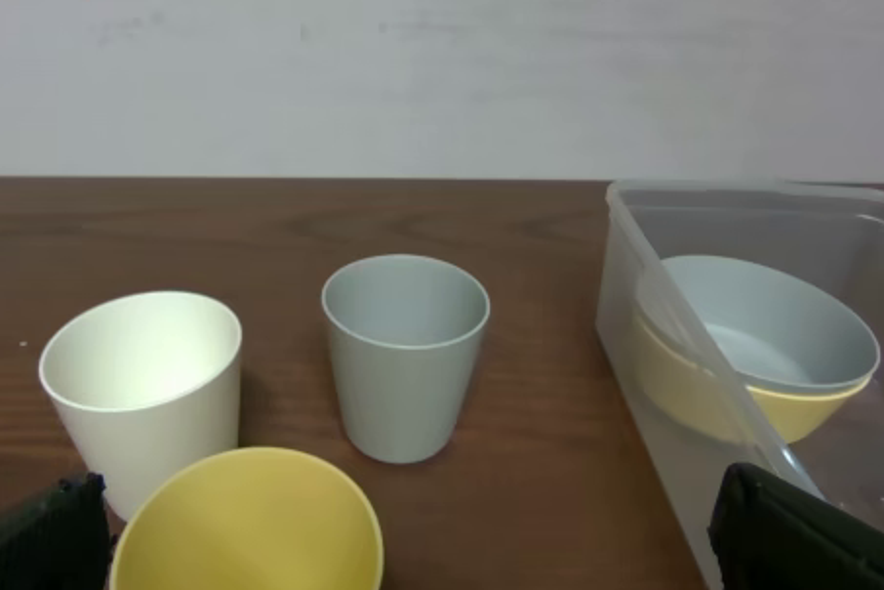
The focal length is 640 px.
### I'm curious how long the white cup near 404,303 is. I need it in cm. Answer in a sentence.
Based on the photo, the length of the white cup near 404,303 is estimated at 10.0 cm.

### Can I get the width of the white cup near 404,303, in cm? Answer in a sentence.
The white cup near 404,303 is roughly 6.5 cm across.

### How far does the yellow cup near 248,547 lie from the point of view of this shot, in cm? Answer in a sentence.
In this image, the depth of the yellow cup near 248,547 is roughly 22.6 cm.

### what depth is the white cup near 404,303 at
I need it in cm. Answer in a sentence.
In this image, the depth of the white cup near 404,303 is roughly 32.8 cm.

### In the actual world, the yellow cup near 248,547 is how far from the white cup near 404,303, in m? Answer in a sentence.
The real-world distance between the yellow cup near 248,547 and the white cup near 404,303 is approximately 0.144 m.

